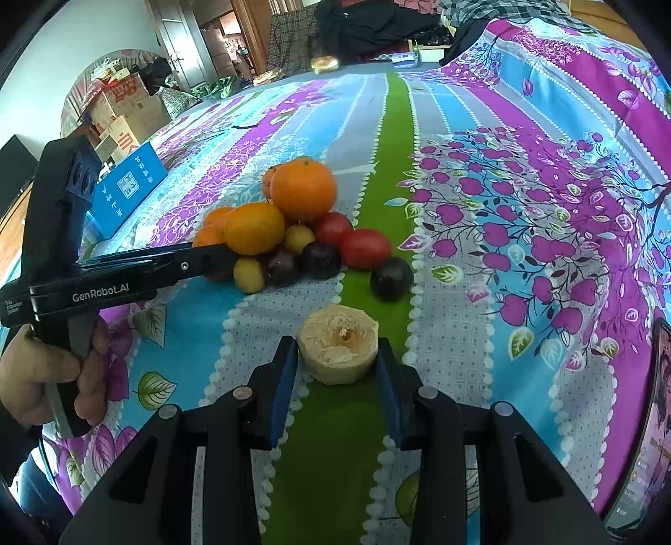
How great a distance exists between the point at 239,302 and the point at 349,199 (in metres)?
0.123

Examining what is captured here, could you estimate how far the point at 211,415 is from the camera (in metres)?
0.061

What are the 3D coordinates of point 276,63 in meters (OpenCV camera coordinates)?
(-0.408, -1.525, 1.303)

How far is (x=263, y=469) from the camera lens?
0.097 meters

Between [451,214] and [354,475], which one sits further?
[451,214]

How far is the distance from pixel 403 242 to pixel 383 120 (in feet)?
0.809

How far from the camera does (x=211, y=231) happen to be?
0.170m

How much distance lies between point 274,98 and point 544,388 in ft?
2.491

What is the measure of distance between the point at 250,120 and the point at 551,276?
57.0cm

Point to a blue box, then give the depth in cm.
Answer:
(127, 188), 30.4 cm

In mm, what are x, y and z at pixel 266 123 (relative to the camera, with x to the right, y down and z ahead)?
(-130, -298, 413)

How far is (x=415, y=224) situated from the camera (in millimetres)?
179

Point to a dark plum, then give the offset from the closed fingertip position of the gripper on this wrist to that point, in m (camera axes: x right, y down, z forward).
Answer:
[389,278], offset (0.029, -0.037, 0.009)

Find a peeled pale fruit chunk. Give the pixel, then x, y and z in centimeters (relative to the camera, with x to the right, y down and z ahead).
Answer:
(337, 350), at (0.1, 2.9, 10.6)

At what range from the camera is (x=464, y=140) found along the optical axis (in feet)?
0.800

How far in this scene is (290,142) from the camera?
1.074 feet

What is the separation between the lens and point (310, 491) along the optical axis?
0.088 meters

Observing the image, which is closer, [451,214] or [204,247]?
[204,247]

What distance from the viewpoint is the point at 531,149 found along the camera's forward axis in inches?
8.60

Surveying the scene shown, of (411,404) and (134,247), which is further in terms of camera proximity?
(134,247)
